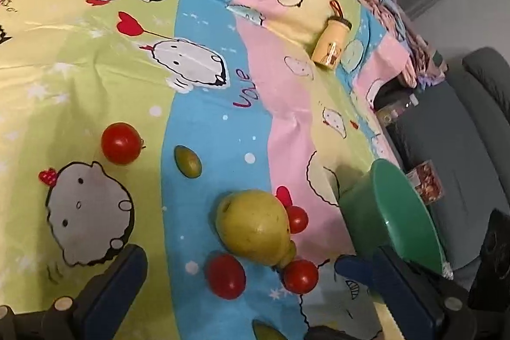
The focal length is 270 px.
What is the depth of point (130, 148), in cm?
18.0
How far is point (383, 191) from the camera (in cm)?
39.1
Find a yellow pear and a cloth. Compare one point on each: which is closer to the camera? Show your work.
Yellow pear: pixel (252, 225), depth ≈ 18.4 cm
Cloth: pixel (151, 9), depth ≈ 29.7 cm
Comparison: 18.4 < 29.7
Closer: yellow pear
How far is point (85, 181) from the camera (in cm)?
15.1
